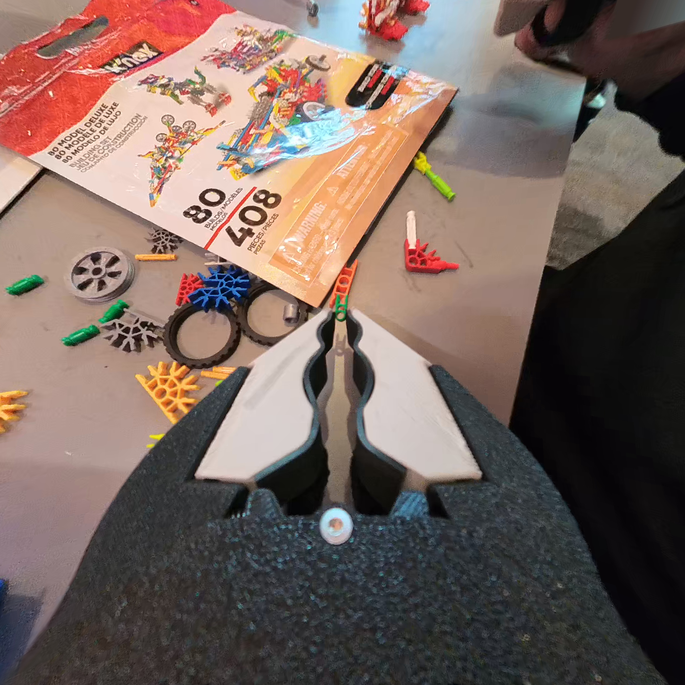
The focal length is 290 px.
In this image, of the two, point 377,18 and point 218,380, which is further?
point 377,18

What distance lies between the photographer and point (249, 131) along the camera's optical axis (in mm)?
230

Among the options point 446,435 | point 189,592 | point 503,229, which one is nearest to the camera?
point 189,592

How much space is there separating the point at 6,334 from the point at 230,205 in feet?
0.512

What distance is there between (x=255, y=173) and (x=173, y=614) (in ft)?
0.773

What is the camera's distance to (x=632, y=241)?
207 millimetres

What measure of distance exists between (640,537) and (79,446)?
0.982 feet

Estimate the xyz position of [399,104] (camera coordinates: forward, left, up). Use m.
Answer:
(0.233, -0.046, 0.193)

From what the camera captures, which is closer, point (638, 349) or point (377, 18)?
point (638, 349)

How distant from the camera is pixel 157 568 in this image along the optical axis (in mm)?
46

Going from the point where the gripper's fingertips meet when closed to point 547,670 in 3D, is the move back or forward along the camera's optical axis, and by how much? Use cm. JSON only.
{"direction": "back", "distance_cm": 11.5}

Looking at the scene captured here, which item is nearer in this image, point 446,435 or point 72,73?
point 446,435

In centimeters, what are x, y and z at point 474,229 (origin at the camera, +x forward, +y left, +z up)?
(21.5, -9.9, 8.5)

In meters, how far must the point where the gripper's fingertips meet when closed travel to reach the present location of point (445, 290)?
0.086

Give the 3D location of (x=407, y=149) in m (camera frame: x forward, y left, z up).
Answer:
(0.219, -0.049, 0.147)

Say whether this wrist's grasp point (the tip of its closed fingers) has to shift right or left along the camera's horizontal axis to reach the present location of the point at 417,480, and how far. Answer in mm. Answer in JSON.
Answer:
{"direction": "right", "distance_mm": 16}

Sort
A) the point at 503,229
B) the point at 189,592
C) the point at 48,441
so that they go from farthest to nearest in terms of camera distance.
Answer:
the point at 503,229 > the point at 48,441 > the point at 189,592

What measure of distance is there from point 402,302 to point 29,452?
0.227 m

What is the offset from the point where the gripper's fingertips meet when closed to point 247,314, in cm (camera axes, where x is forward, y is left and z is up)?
(3.3, 6.1, 0.3)

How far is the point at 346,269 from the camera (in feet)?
0.631

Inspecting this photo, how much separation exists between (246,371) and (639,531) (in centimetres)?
21.3

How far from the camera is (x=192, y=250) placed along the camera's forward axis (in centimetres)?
19.9

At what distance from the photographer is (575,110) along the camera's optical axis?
0.860 feet

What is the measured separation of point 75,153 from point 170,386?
7.98 inches

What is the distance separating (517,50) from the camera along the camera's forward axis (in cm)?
28.9

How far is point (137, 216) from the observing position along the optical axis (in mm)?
206

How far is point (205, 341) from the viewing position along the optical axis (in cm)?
17.8
